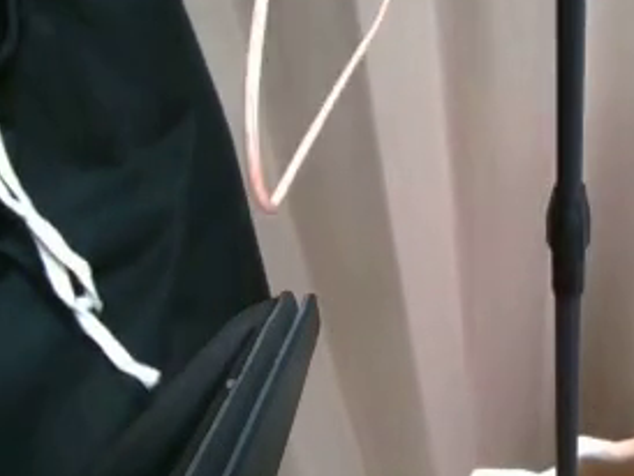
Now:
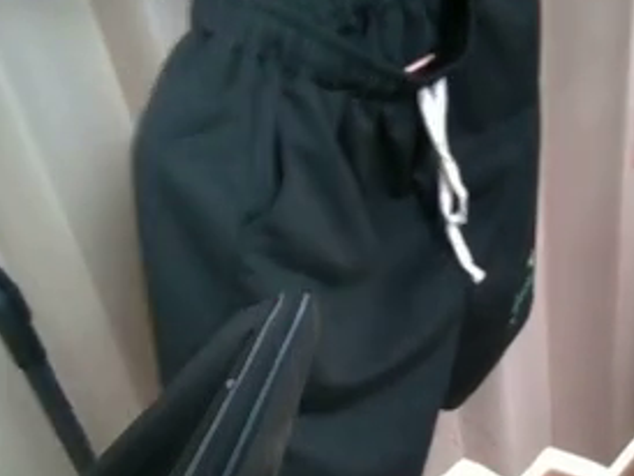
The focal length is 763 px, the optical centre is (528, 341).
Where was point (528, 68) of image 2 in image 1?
[167, 59]
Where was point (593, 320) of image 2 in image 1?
[390, 362]
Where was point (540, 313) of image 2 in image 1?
[325, 364]
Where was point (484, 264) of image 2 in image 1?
[164, 354]
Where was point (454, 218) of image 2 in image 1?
[80, 302]
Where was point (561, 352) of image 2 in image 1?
[361, 404]
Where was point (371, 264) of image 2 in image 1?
out of view
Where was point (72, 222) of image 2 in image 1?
out of view
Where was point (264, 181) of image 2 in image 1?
out of view
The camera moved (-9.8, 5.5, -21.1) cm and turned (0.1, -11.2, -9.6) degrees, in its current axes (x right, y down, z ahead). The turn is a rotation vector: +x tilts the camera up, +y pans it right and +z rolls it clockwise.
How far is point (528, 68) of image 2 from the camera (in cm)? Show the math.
Match in image 1: (167, 59)
Lens distortion: small
Without the rotation = (167, 59) rotated by (-0.1, 11.2, 9.6) degrees = (383, 37)
Disparity in x = 383 - 528 = -145 px
Pixels from centre = 383 - 528 = -145 px
Depth = (focal length * move right - pixels from centre * move ahead) / disparity = (763 * (-9.8) - (-145) * (-21.1)) / (-145) = (-7477.4 - 3059.5) / (-145) = -10536.9 / (-145) = 72.7 cm
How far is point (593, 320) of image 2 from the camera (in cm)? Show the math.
Match in image 1: (390, 362)
Lens distortion: small
Without the rotation = (390, 362) rotated by (-0.1, 11.2, 9.6) degrees = (538, 352)
Disparity in x = 538 - 593 = -55 px
Pixels from centre = 538 - 528 = 10 px
Depth = (focal length * move right - pixels from centre * move ahead) / disparity = (763 * (-9.8) - 10 * (-21.1)) / (-55) = (-7477.4 - (-211)) / (-55) = -7266.4 / (-55) = 132.1 cm
